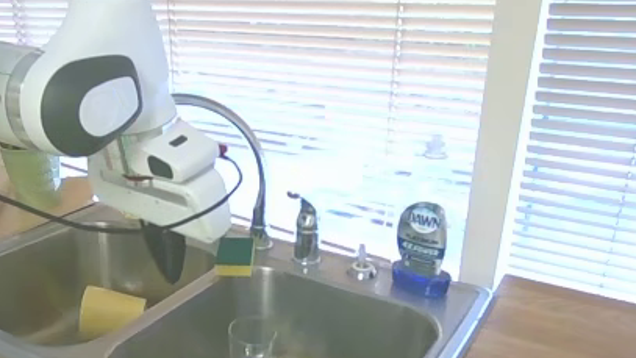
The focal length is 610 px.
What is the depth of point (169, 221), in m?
0.67
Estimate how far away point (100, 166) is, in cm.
70.7
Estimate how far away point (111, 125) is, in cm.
54.4
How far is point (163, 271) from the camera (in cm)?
75.9
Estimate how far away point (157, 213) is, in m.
0.68
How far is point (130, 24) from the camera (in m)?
0.56
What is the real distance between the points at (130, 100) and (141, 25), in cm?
7.3
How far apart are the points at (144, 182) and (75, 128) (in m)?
0.14
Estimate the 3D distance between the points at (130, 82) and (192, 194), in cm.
12.5
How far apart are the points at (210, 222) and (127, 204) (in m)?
0.13
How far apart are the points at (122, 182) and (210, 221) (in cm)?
13.2
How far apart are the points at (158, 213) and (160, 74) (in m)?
0.16
